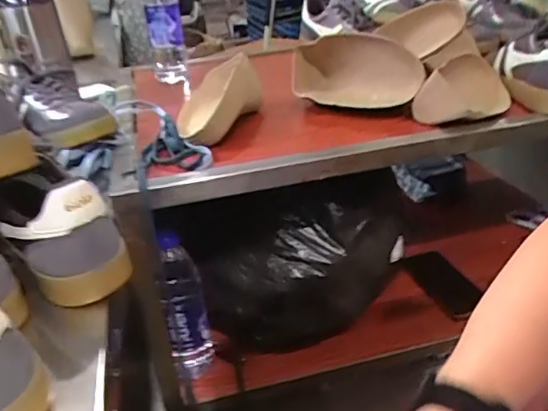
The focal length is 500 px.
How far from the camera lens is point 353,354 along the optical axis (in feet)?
2.399

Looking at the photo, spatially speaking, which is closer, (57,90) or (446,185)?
(57,90)

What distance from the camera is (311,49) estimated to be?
67.2 cm

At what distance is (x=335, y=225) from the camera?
69.4 cm

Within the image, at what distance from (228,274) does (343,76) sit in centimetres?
33.3

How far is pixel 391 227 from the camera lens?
73.9cm

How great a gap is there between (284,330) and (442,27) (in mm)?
487

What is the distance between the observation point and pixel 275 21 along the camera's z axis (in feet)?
5.187

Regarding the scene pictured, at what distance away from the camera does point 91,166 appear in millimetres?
643

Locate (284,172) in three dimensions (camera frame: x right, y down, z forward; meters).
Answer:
(0.011, -0.035, 0.547)

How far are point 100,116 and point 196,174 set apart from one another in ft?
0.533

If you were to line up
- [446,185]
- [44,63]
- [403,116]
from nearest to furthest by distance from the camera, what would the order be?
1. [403,116]
2. [44,63]
3. [446,185]

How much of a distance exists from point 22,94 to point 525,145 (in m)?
0.989

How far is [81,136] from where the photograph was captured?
2.018ft

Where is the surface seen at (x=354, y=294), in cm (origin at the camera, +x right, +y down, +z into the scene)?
(11.6, 12.9, 73.2)

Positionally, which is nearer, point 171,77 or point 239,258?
point 239,258

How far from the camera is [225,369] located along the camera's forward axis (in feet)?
2.404

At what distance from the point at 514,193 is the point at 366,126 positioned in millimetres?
623

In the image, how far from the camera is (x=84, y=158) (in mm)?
635

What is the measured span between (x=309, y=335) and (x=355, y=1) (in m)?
0.593

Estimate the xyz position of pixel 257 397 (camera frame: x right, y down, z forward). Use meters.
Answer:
(-0.023, 0.273, 0.716)

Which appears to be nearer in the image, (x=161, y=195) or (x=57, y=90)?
(x=161, y=195)

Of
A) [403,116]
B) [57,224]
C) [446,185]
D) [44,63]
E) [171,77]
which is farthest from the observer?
[446,185]
